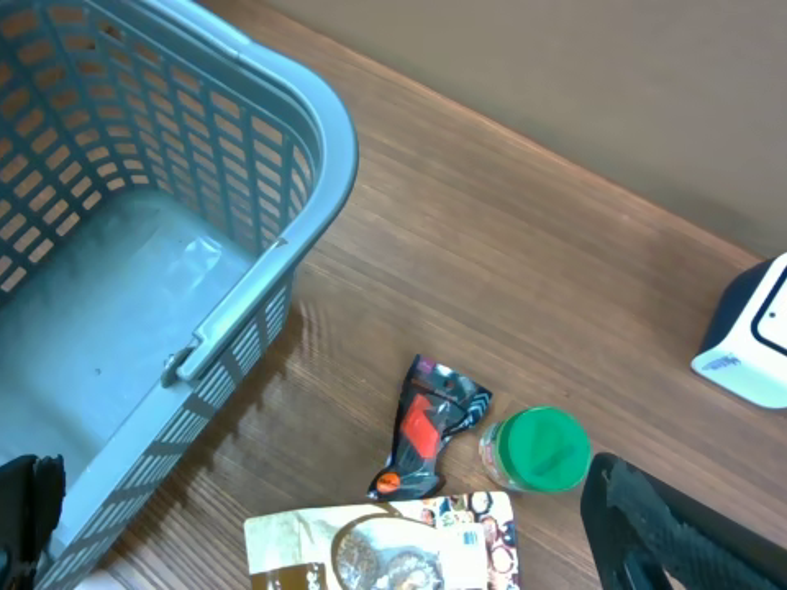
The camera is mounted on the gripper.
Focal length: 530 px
> Vertical offset of the grey plastic basket at (x=333, y=146) w.r.t. gripper axis, end-effector frame.
Up by 1.9 cm
> What lateral offset separates the grey plastic basket at (x=333, y=146) from the gripper's fingertips?
Right by 0.8 cm
> How far must the jaws travel forward to reach the level of the grey plastic basket at (x=333, y=146)?
21.8 cm
